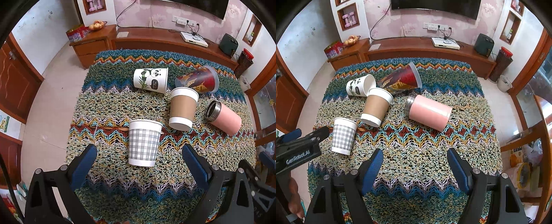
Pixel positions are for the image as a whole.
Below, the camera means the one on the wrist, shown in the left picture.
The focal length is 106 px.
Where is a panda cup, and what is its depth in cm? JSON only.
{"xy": [151, 79], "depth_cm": 24.7}
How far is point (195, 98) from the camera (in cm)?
21.5
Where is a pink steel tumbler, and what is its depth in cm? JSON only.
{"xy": [224, 117], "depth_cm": 20.2}
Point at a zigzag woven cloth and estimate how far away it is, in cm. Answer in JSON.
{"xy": [120, 107], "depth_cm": 27.7}
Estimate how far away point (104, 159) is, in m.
0.230
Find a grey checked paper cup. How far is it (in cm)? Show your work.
Position in the image: (143, 143)
Edges: (128, 141), (159, 144)
Apparent size = sqrt((159 - 128)^2 + (144 - 141)^2) = 31 px
Physical size: about 5.9 cm
Depth = focal length * physical size / apparent size = 106 * 5.9 / 31 = 20.2 cm
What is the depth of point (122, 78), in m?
0.319
